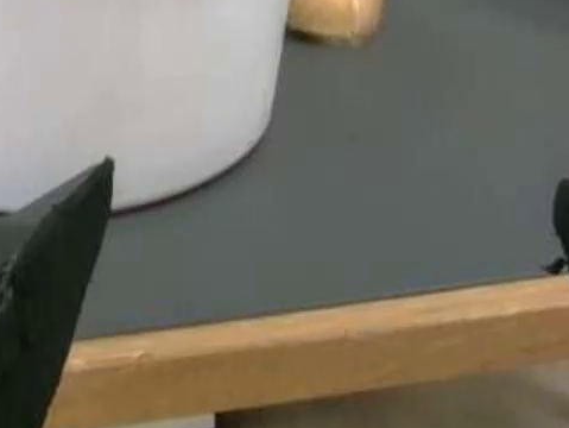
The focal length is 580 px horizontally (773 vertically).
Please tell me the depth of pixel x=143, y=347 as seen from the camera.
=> Its depth is about 20.4 cm.
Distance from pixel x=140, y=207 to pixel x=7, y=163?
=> They're about 5.6 cm apart.
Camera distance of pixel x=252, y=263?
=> 23.5 cm, roughly.
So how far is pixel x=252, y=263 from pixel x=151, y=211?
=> 5.3 cm
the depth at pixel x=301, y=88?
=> About 36.1 cm from the camera.
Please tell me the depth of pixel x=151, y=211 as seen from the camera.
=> Roughly 25.6 cm.
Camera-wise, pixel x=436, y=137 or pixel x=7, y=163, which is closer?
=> Pixel x=7, y=163 is closer.
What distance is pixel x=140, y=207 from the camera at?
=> Around 25.9 cm.
